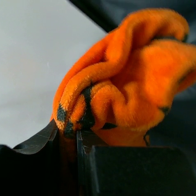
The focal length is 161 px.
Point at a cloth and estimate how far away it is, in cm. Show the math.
Pixel: (134, 82)
Opposite edges: (90, 48), (166, 112)
Size in pixels = √((166 - 90)² + (112 - 48)²) = 99 px
Real size ≈ 7.2 cm
Depth = focal length × real size / size in pixels = 161 × 7.2 / 99 = 11.7 cm
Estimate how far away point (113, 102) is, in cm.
10.6
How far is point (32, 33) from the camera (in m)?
0.498
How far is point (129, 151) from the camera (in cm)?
3.3
